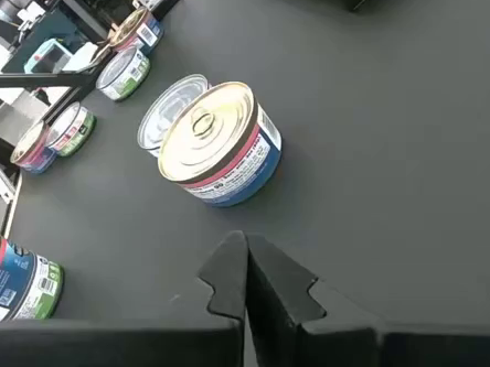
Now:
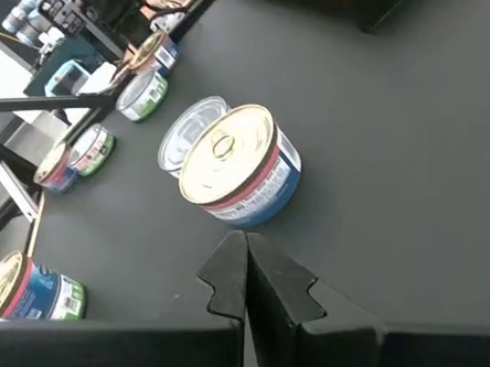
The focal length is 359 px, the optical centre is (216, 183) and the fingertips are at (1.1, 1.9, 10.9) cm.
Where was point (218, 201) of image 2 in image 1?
[196, 178]
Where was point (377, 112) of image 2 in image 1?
[359, 91]
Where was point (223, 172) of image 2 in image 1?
[202, 150]
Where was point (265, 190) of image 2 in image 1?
[244, 168]
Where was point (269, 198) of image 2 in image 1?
[248, 177]
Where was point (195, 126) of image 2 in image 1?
[176, 104]
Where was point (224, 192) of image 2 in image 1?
[202, 170]
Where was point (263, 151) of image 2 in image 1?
[242, 129]
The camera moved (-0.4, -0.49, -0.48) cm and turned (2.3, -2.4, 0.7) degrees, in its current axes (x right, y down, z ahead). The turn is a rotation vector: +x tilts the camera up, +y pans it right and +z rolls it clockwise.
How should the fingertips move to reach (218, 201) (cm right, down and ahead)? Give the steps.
Same point in image 1: (196, 178)
Lens distortion: small
Without the rotation = (196, 178) rotated by (-2.3, 2.4, -0.7) degrees = (211, 193)
Shift in y = 193 - 201 = -8 px, too small to triangulate
Estimated depth ~ 23.5 cm
Right of the camera = (x - centre x) * depth / focal length = (218 - 216) * 23.5 / 359 = 0.1 cm
Down from the camera = (y - centre y) * depth / focal length = (201 - 183) * 23.5 / 359 = 1.2 cm
From the fingertips = (right, down, depth) - fingertips = (0.1, 1.2, 23.5) - (1.1, 1.9, 10.9) = (-1.0, -0.7, 12.6) cm
Between the fingers? no
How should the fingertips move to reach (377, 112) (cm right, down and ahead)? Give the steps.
Same point in image 1: (359, 91)
Lens distortion: small
Without the rotation = (359, 91) rotated by (-2.3, 2.4, -0.7) degrees = (374, 103)
Shift in y = 103 - 112 = -9 px, too small to triangulate
Estimated depth ~ 24.0 cm
Right of the camera = (x - centre x) * depth / focal length = (377 - 216) * 24.0 / 359 = 10.8 cm
Down from the camera = (y - centre y) * depth / focal length = (112 - 183) * 24.0 / 359 = -4.7 cm
From the fingertips = (right, down, depth) - fingertips = (10.8, -4.7, 24.0) - (1.1, 1.9, 10.9) = (9.7, -6.6, 13.1) cm
Between the fingers? no
